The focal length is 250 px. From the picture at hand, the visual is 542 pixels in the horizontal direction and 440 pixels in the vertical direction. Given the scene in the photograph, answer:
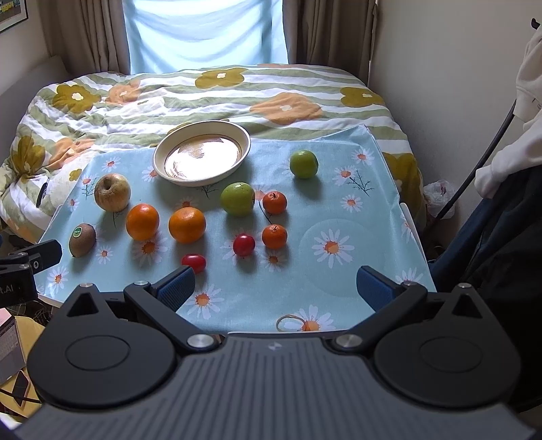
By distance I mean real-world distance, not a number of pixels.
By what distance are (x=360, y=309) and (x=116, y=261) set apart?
1.251ft

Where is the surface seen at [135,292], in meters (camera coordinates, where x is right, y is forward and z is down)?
(-0.050, 0.079, 0.031)

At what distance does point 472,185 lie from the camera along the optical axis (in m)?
0.67

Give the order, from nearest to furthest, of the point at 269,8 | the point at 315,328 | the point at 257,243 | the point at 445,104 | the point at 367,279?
the point at 367,279
the point at 315,328
the point at 257,243
the point at 445,104
the point at 269,8

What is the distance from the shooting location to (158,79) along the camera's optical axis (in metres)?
1.16

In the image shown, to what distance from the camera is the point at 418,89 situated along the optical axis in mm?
925

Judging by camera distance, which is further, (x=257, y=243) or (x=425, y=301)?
(x=257, y=243)

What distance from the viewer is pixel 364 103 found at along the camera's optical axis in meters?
1.00

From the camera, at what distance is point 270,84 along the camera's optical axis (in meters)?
1.12

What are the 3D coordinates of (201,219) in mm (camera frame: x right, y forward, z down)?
(-107, 365, 15)

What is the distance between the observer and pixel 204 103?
40.23 inches

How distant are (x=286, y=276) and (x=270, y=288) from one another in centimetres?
2.9

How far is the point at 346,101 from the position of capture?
3.396ft

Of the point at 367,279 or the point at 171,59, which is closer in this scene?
the point at 367,279

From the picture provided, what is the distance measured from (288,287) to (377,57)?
1478mm

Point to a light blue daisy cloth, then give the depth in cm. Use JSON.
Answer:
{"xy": [339, 217], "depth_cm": 41.0}

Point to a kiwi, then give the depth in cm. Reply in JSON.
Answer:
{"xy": [82, 239], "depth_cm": 33.7}

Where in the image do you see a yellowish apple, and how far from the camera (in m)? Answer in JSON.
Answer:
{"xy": [112, 192], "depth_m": 0.375}

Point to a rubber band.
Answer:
(290, 322)

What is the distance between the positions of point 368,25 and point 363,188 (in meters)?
1.32

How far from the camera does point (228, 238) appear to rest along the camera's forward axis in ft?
1.26

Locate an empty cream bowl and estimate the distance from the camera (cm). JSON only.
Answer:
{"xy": [159, 168], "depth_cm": 45.1}
